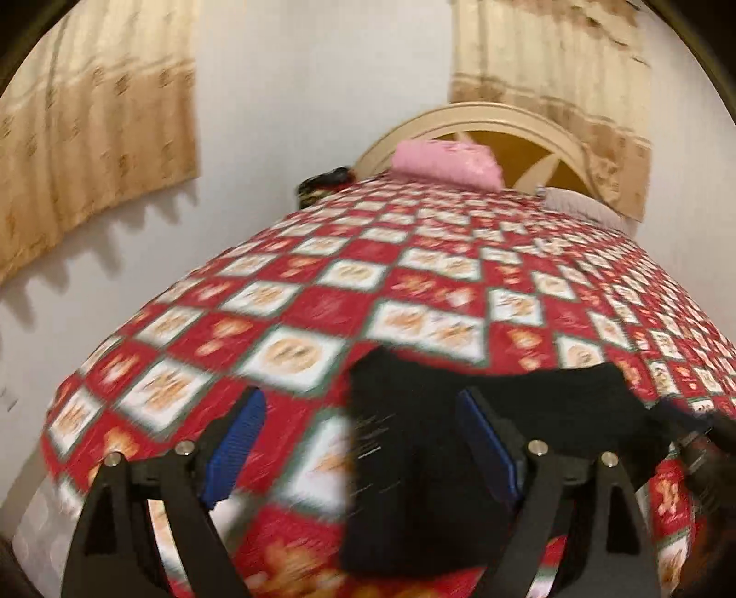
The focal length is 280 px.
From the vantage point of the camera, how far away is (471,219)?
2.491 feet

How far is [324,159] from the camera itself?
68.47 inches

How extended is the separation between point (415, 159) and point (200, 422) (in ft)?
4.535

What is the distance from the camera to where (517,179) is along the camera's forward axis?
1.378 metres

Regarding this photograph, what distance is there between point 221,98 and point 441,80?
1.279 meters

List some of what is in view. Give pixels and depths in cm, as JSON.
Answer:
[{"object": "red patterned bedspread", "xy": [322, 304], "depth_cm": 36.3}, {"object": "black pants", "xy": [414, 451], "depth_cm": 17.2}]

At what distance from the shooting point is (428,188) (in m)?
1.137

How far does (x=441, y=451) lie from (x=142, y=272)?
128.7 cm

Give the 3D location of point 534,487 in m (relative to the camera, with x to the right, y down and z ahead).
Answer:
(0.044, 0.044, 0.051)

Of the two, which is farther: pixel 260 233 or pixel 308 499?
pixel 260 233

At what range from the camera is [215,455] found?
69 mm

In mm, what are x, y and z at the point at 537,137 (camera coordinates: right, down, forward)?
(1066, -1055, 1186)

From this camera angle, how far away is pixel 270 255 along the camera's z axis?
1.619ft

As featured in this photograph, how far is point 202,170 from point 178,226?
0.308m

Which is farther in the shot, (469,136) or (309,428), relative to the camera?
(469,136)

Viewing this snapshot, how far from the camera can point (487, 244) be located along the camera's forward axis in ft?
1.910

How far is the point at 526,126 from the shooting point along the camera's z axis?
3.876 feet

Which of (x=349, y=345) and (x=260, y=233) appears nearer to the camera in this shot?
(x=349, y=345)
